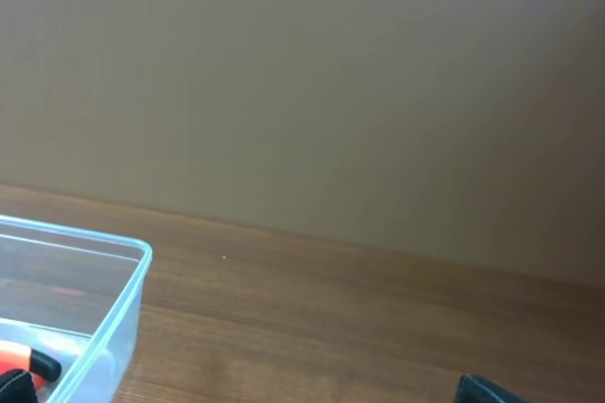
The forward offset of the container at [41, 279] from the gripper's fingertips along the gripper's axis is 243 mm.
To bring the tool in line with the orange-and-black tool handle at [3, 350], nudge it left.
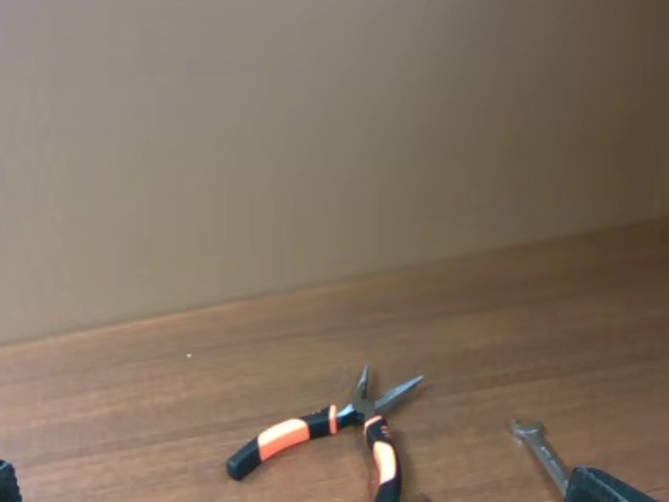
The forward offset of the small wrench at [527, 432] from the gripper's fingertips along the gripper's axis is 225 mm.
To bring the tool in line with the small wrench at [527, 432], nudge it right.
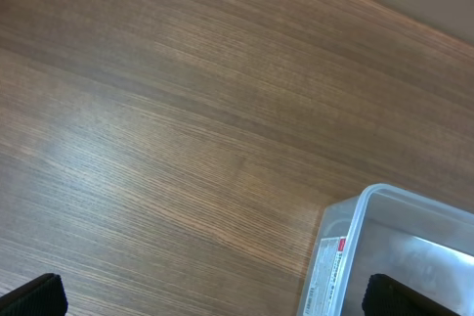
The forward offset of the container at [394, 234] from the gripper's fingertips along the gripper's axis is 237 mm.
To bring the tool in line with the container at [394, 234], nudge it right.
